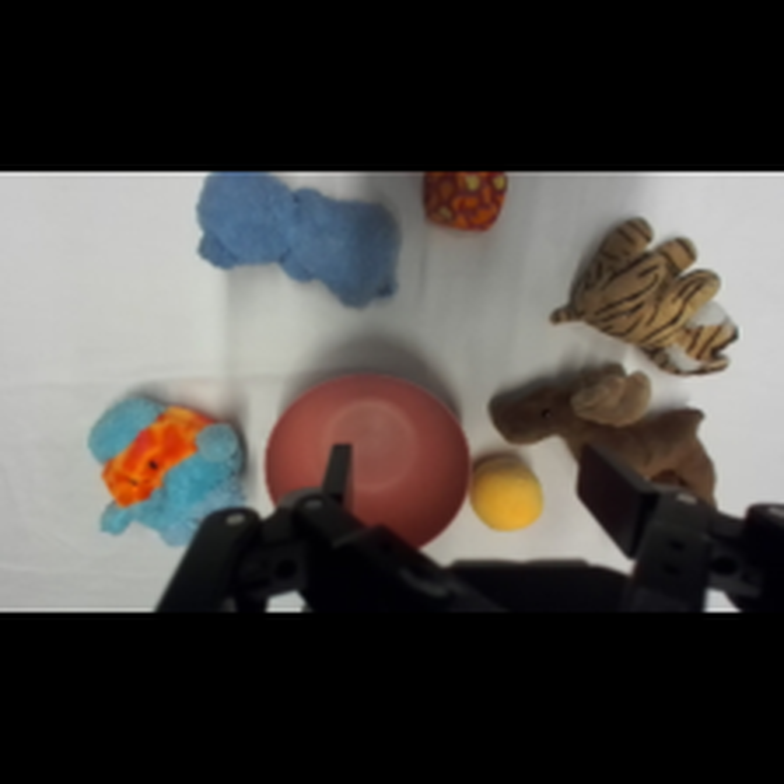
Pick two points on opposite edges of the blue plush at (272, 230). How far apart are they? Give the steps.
Physical span ≈ 13.9 cm
Edge pixels: (201, 210), (393, 264)
Span in pixels = √((393 - 201)² + (264 - 210)²) = 199 px
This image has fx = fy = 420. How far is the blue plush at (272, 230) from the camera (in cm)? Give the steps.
Distance from the camera = focal length × physical span / span in pixels = 420 × 13.9 / 199 = 29.3 cm
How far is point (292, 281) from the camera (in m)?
0.372
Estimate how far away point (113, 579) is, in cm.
45.8
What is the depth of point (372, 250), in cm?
31.9
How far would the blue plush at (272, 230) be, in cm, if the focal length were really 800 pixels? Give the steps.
Distance from the camera = focal length × physical span / span in pixels = 800 × 13.9 / 199 = 55.9 cm
